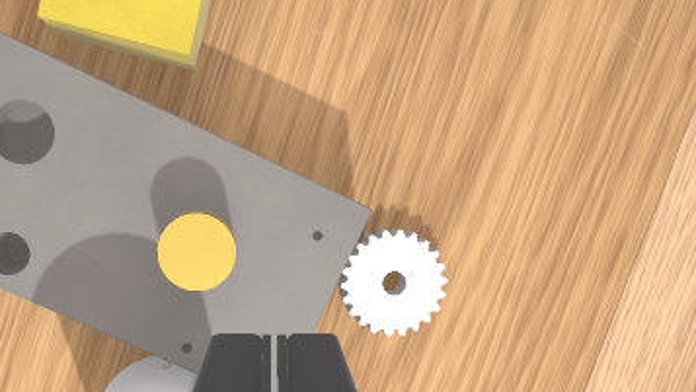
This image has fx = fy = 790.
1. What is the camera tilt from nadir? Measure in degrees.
9
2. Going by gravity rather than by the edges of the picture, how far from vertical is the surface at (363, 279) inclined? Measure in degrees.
90
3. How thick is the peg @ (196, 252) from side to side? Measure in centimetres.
3.0
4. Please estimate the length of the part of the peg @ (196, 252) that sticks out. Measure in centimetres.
2.3
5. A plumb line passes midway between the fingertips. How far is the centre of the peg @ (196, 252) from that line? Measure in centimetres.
2.0
